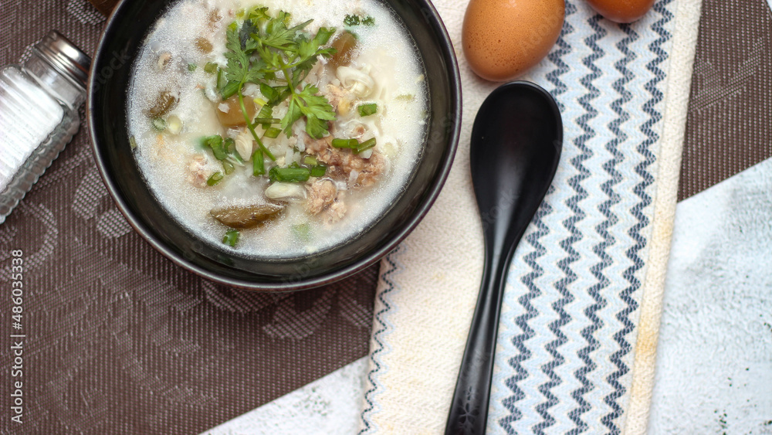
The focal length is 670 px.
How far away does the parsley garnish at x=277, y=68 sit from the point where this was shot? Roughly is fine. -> 27cm
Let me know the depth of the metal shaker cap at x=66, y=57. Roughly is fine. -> 30cm
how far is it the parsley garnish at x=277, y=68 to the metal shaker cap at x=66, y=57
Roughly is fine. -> 11cm
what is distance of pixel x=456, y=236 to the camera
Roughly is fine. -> 32cm
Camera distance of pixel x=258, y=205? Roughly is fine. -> 28cm
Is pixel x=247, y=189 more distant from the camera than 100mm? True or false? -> true
